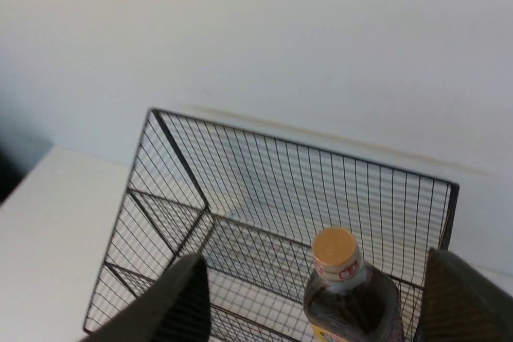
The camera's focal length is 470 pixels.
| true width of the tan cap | 0.035 m |
